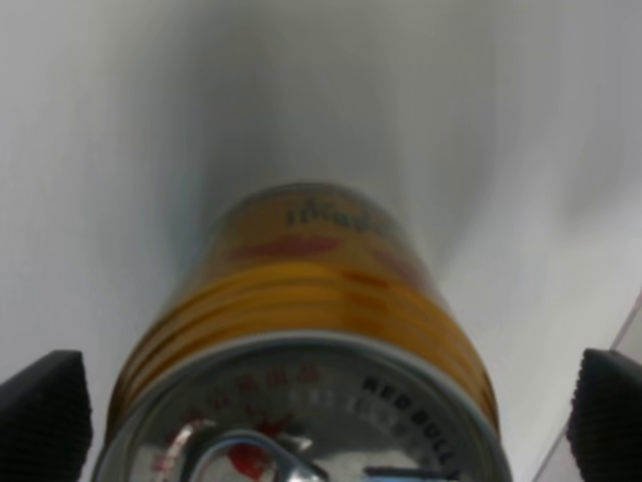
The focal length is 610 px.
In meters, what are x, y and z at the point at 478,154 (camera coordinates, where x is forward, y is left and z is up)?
(0.158, -0.040, 0.023)

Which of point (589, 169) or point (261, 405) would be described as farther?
point (589, 169)

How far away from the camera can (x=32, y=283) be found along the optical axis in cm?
16.7

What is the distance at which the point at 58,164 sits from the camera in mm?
159

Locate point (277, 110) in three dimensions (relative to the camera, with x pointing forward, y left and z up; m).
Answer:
(0.157, 0.012, 0.033)

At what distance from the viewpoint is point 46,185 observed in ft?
0.527

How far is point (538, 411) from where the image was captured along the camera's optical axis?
0.179 m

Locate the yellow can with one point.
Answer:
(312, 292)

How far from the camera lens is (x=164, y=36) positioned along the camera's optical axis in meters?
0.152

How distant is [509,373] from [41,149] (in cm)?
14.0

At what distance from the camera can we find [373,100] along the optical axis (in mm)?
155

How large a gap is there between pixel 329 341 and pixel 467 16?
0.097 m

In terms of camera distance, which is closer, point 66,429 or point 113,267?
point 66,429

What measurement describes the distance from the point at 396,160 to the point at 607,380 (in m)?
0.077

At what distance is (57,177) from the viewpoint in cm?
16.0

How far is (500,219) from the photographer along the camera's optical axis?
163mm
